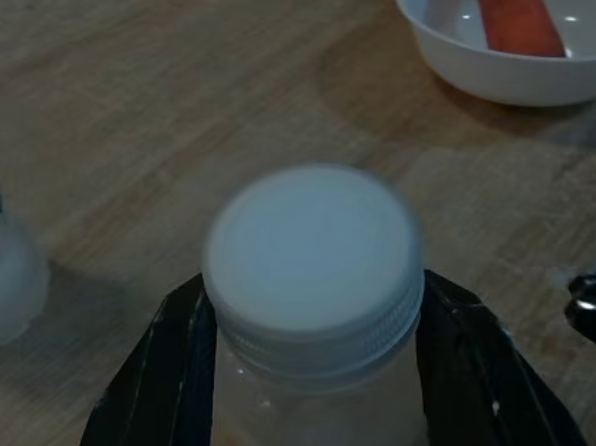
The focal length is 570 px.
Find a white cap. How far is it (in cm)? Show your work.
Pixel: (313, 267)
Edges: (205, 282), (421, 259)
Span in the image = √((421 - 205)² + (282 - 259)²) = 217 px
Physical span ≈ 3.4 cm
Depth = focal length · physical span / span in the image = 570 · 3.4 / 217 = 8.9 cm
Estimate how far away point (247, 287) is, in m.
0.089
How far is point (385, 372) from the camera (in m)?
0.100
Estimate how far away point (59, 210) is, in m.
0.312
